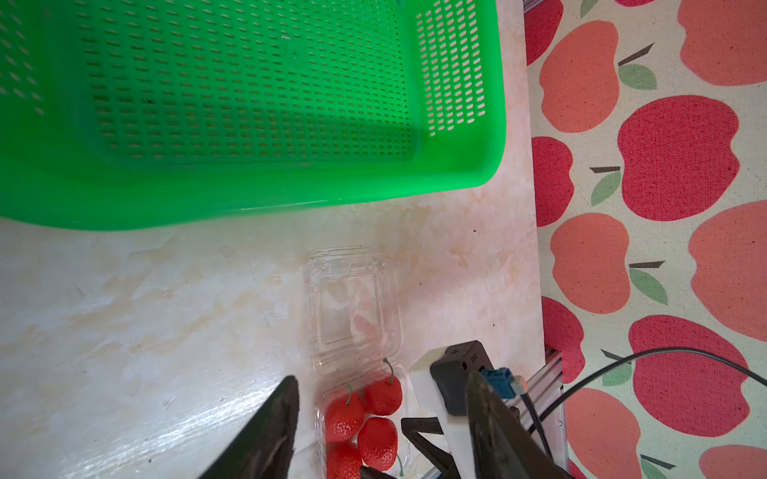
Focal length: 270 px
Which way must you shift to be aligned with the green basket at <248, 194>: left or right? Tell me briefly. The green basket at <248, 194> is positioned to the gripper's left.
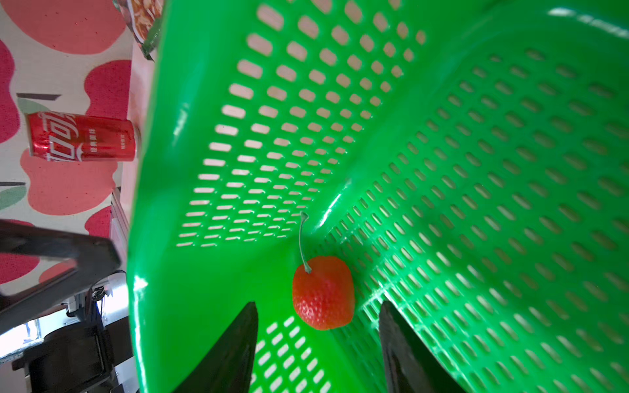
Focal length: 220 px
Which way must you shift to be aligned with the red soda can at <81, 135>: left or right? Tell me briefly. The red soda can at <81, 135> is positioned to the gripper's left.
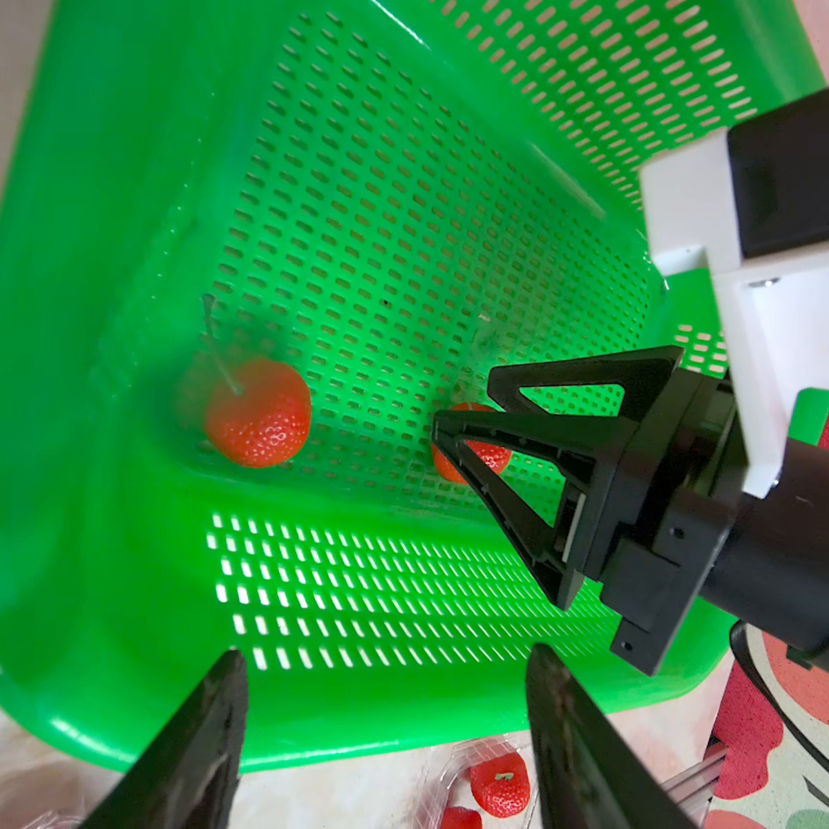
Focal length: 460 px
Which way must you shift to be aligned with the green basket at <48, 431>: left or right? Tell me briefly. The green basket at <48, 431> is positioned to the gripper's left.
